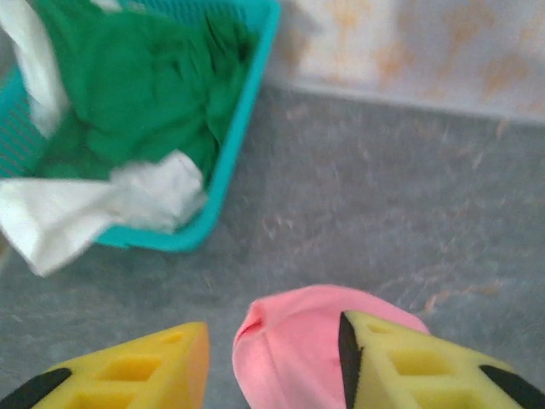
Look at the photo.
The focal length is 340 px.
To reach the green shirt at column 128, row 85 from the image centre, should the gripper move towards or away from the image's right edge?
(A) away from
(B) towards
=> A
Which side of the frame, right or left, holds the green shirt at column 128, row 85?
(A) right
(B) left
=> B
